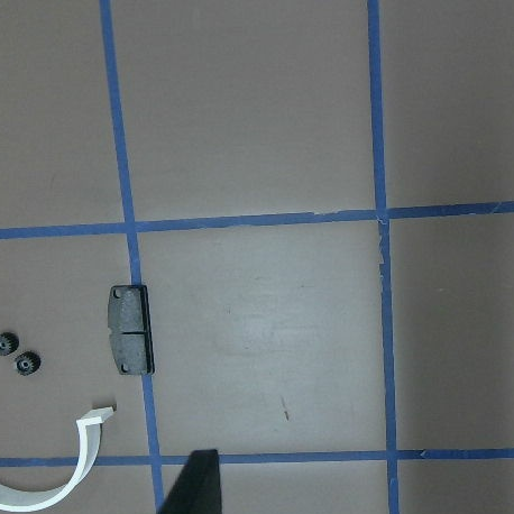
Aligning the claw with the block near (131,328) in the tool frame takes 21.2cm left and 3.6cm down.
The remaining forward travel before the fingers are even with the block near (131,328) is 33.9cm.
